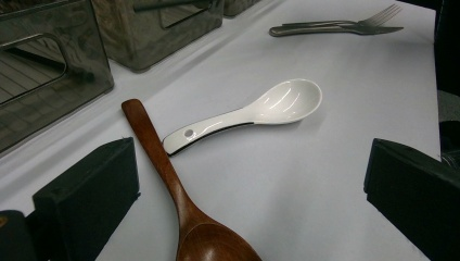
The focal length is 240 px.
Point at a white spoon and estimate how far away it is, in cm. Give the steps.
Location: (290, 101)
Edges: (162, 144), (320, 91)
Apparent span = sqrt((320 - 162)^2 + (144 - 91)^2) = 167 px
Actual span: about 13.3 cm
Distance from the camera = focal length * actual span / apparent span = 240 * 13.3 / 167 = 19.1 cm
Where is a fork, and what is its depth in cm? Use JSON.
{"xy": [387, 13], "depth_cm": 40.1}
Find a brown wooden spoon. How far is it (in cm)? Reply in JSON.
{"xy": [209, 243], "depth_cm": 11.9}
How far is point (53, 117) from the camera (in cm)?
17.1
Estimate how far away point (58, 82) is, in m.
0.161
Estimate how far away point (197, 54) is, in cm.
25.7
